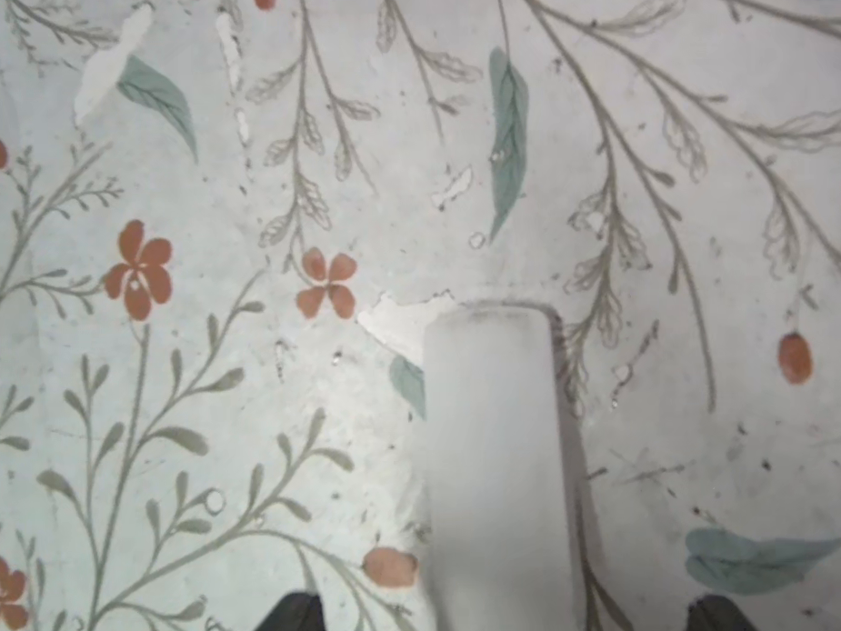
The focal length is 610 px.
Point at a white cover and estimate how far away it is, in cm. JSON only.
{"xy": [495, 450], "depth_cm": 11.7}
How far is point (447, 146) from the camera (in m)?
0.123
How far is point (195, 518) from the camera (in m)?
0.130
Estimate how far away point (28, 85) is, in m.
0.147
